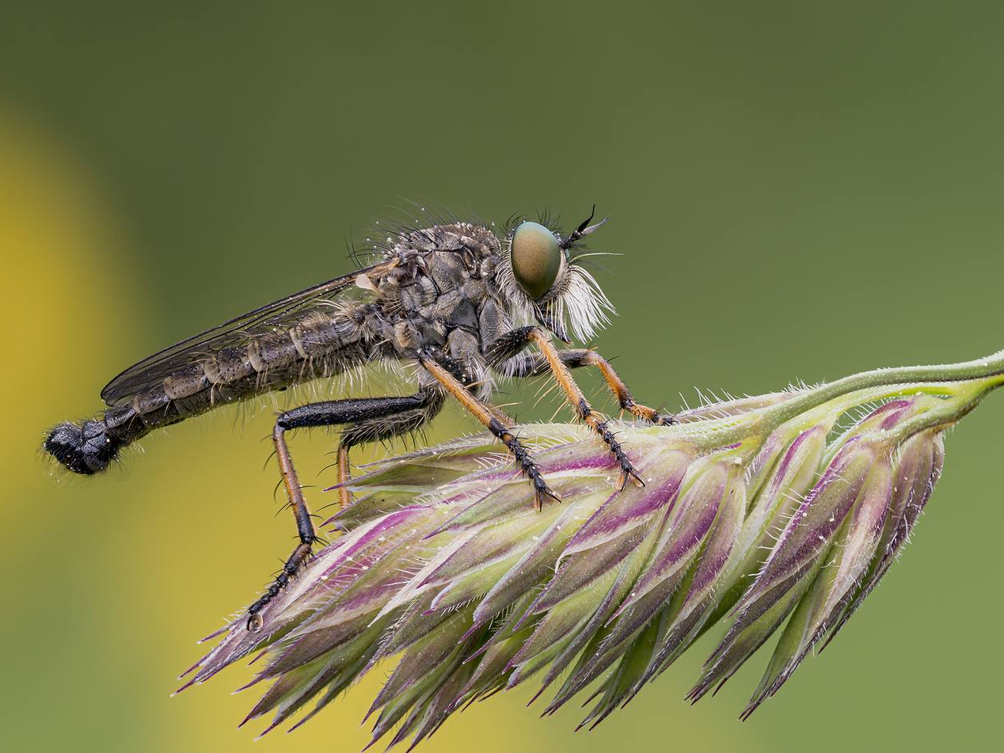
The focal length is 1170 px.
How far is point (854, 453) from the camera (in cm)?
2.1
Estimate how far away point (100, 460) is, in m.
0.029
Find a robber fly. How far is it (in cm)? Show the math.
Location: (370, 321)
Opposite edges: (47, 437), (606, 298)
Apparent size = sqrt((606 - 47)^2 + (437 - 298)^2) = 576 px
True size: about 1.5 cm
Depth = focal length * true size / apparent size = 1170 * 1.5 / 576 = 3.0 cm
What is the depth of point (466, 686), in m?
0.021
